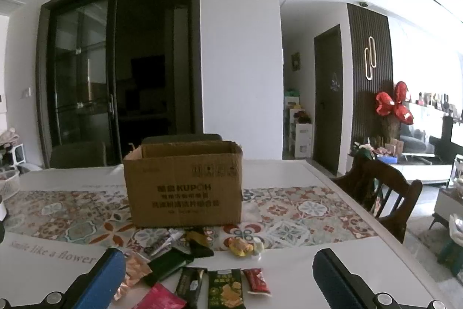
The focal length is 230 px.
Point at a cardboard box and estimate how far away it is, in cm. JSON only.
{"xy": [186, 182], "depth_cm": 42.5}
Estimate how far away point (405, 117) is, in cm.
190.2
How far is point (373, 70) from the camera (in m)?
2.051
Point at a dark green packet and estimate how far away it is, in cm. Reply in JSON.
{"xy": [225, 293], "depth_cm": 28.1}
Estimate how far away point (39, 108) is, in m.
1.529
